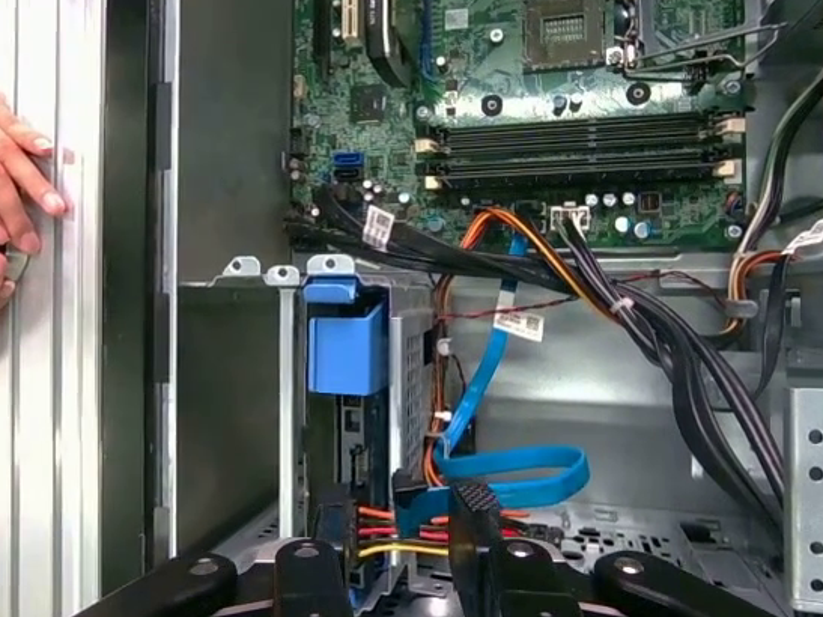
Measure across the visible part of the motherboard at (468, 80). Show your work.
Real size ~ 24.6 cm
Opposite edges: (294, 80), (747, 80)
Size in the image = 747 - 294 = 453 px
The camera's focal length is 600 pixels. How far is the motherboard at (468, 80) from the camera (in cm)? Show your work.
Depth = focal length * real size / size in the image = 600 * 24.6 / 453 = 32.6 cm
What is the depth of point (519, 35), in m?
0.329
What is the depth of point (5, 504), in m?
0.450
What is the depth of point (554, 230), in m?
0.313
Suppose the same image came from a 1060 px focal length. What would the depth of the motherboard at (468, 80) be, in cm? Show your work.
Depth = focal length * real size / size in the image = 1060 * 24.6 / 453 = 57.6 cm
